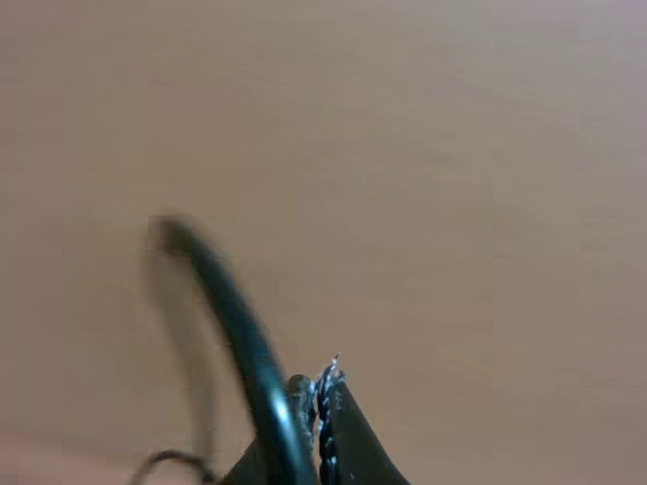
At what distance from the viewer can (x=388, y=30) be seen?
0.824 ft

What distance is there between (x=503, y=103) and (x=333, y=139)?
0.107 m

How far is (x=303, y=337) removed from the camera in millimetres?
374

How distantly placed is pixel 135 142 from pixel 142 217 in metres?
0.059

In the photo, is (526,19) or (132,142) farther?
(132,142)

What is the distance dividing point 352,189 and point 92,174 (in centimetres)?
18.8

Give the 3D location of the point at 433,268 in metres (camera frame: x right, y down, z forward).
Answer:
(0.083, 0.020, 0.330)

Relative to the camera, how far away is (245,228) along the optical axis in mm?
326

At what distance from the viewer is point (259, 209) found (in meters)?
0.317

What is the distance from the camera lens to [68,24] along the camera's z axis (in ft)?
0.870

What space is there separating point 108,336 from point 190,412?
0.114 meters

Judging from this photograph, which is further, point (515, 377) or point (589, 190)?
point (515, 377)

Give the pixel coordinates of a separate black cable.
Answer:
(228, 317)

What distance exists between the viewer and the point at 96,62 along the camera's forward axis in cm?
27.6

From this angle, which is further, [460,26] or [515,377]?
[515,377]

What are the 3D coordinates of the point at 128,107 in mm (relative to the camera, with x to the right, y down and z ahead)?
(-129, -90, 288)

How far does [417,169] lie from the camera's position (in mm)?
292

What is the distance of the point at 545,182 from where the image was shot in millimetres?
289
